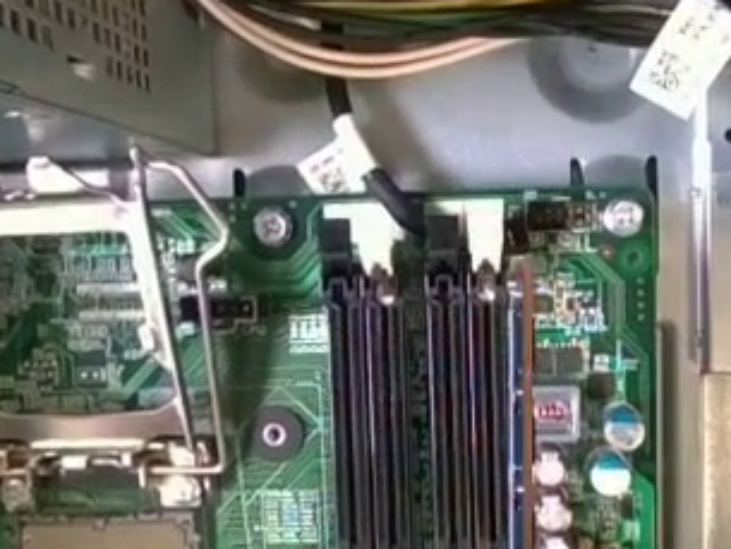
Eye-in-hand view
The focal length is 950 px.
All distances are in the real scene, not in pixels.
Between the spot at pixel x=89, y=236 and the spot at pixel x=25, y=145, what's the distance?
45 millimetres
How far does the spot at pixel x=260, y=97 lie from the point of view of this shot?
208 millimetres
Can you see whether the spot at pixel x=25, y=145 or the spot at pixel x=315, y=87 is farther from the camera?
the spot at pixel x=315, y=87
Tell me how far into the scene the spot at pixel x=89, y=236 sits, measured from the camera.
203 millimetres
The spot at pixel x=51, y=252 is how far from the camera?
204 millimetres
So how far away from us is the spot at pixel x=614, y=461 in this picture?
186 millimetres
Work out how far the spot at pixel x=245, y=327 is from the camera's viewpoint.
200 millimetres
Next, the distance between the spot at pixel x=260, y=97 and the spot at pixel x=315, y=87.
12 millimetres
